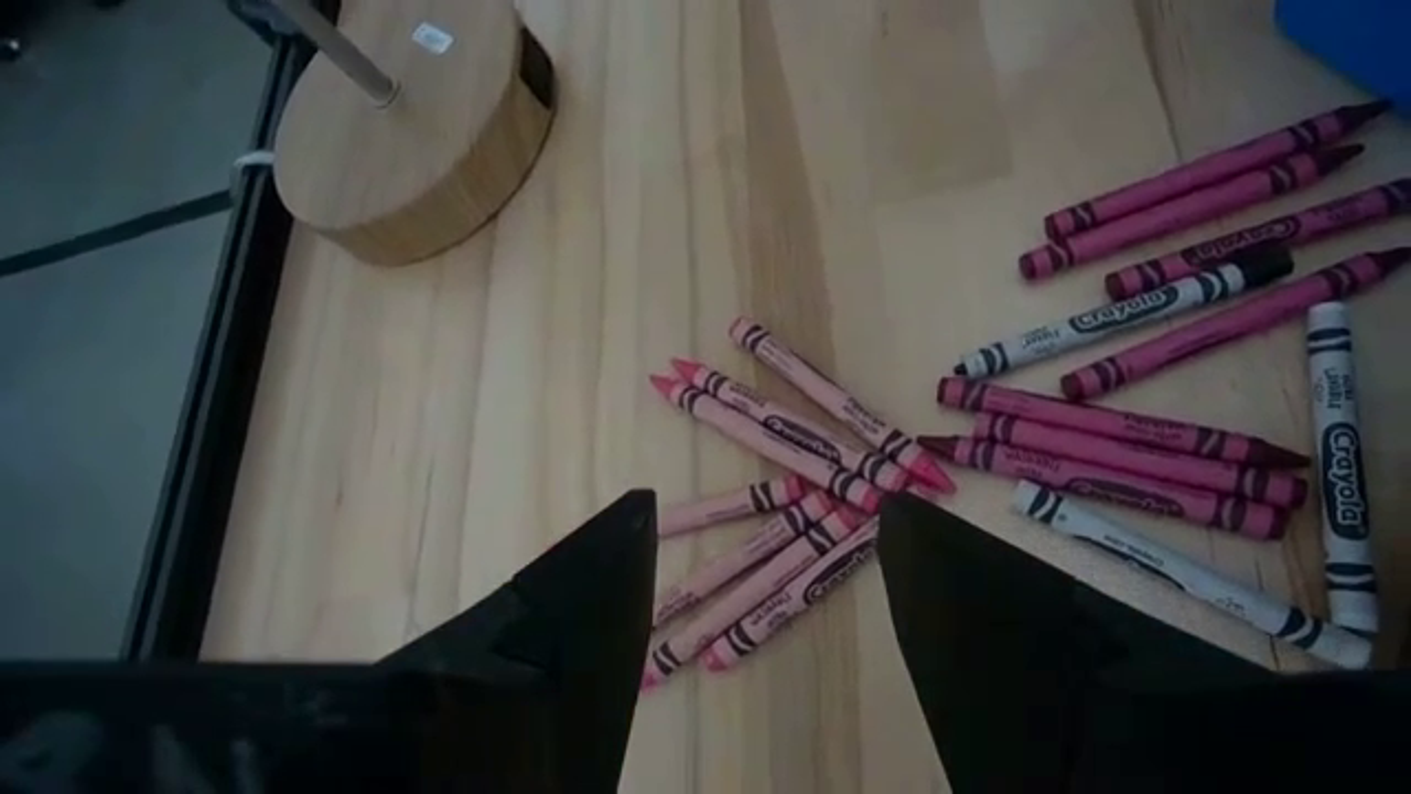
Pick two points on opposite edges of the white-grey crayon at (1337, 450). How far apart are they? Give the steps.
True span ≈ 8.3 cm
Edges: (1323, 303), (1356, 630)
Span in the image = √((1356 - 1323)² + (630 - 303)²) = 329 px
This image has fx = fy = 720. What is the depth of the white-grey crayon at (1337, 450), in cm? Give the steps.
Depth = focal length · true span / span in the image = 720 · 8.3 / 329 = 18.2 cm
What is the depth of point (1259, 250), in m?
0.20
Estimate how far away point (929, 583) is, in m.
0.09
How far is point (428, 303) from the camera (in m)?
0.32
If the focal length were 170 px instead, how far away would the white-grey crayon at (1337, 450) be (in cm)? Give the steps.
Depth = focal length · true span / span in the image = 170 · 8.3 / 329 = 4.3 cm
